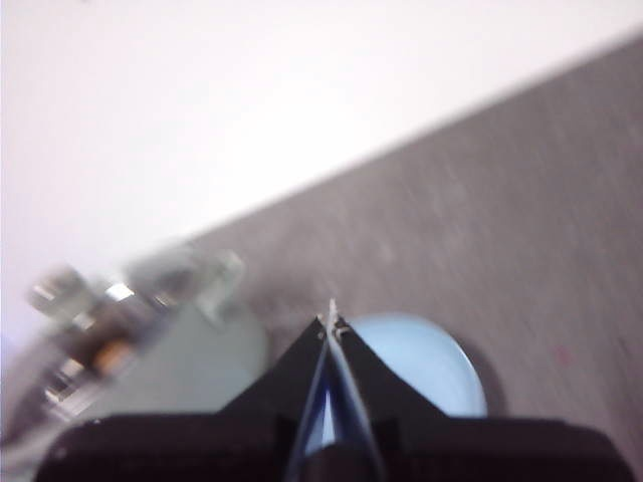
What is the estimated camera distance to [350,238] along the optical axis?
0.616 metres

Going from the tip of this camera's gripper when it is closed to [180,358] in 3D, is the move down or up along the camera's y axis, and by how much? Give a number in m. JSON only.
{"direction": "down", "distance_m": 0.069}

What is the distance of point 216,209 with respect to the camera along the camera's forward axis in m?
0.984

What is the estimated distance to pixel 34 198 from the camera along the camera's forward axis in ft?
3.468

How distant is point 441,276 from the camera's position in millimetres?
448

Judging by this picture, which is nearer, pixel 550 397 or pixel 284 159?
pixel 550 397

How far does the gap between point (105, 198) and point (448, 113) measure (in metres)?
0.759

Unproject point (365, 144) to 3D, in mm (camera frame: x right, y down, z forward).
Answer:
(65, -174, 823)

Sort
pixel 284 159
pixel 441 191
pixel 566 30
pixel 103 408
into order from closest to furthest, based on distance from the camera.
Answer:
1. pixel 103 408
2. pixel 441 191
3. pixel 566 30
4. pixel 284 159

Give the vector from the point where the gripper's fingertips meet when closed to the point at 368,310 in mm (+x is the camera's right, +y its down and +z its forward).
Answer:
(40, 48, 332)

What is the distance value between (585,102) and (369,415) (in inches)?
24.55

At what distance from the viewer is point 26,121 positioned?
93.8 cm

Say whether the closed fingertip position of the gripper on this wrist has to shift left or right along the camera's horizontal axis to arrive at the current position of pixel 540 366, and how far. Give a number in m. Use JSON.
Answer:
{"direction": "right", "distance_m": 0.145}

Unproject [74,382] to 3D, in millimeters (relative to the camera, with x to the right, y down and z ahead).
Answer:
(-266, 149, 476)

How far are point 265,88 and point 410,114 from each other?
0.257 meters

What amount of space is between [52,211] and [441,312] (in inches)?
39.89

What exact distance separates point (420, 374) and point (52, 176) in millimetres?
982

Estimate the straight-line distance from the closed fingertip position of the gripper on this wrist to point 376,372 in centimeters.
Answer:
4.0

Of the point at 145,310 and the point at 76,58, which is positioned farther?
the point at 76,58

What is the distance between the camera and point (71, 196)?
1.038 meters

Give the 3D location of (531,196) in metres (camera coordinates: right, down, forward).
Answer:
(0.212, -0.045, 0.476)

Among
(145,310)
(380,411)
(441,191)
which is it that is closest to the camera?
(380,411)

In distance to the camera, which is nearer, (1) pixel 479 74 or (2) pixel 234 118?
(1) pixel 479 74

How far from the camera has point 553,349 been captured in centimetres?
31.9

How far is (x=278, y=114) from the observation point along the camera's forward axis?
824 mm

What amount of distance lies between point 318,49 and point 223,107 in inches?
8.43

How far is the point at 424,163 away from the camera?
0.686 metres
